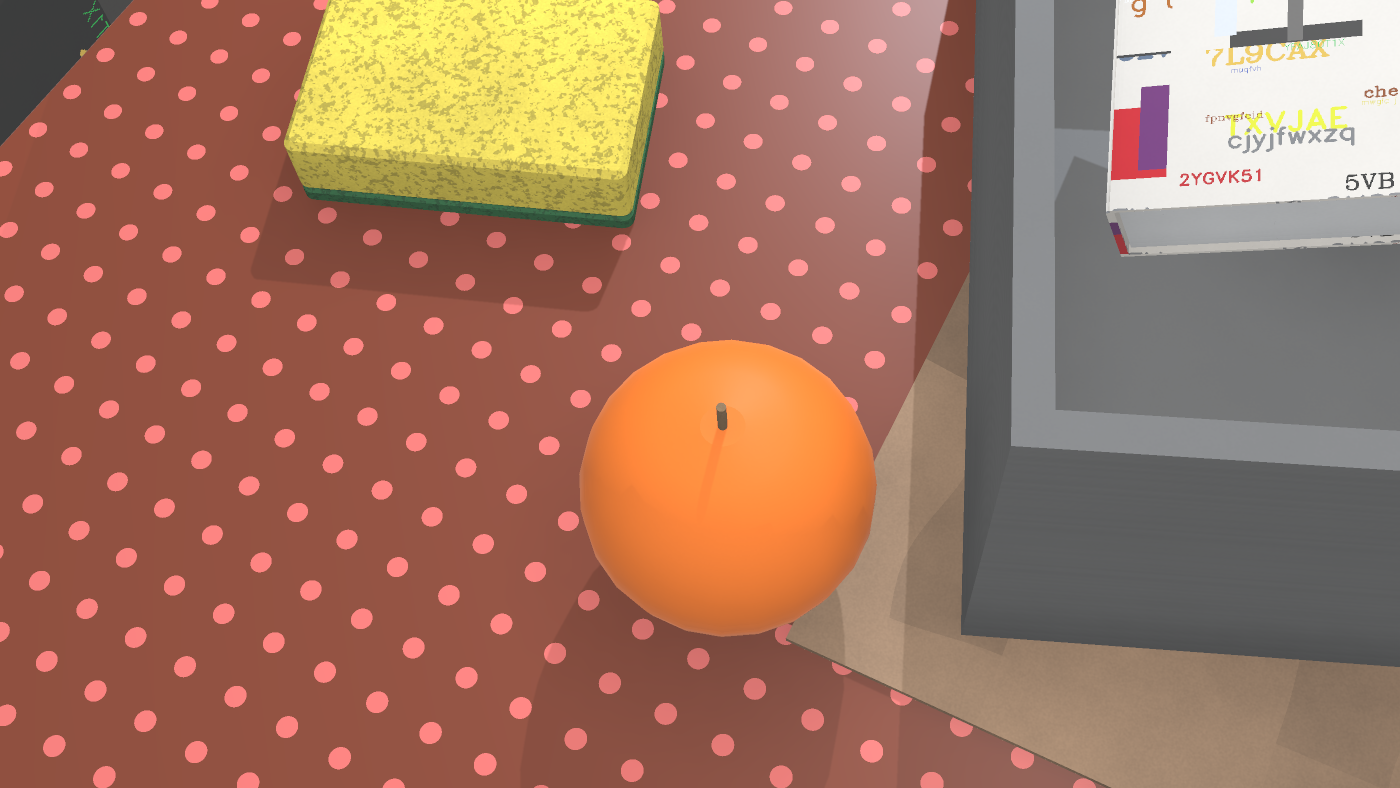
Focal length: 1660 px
[request] What's the distance from my viewpoint to the surface at (x=128, y=619)? Roughly is fine.
[reply] I'd estimate 19 inches.
[request] Find the real distance, not the image one, between the surface at (x=652, y=118) and the sponge at (x=481, y=107). Roughly is fine.
[reply] My estimate is 2 inches.
[request] So how far away from us is the sponge at (x=481, y=107) in this picture? Roughly is fine.
[reply] It's 21 inches away.
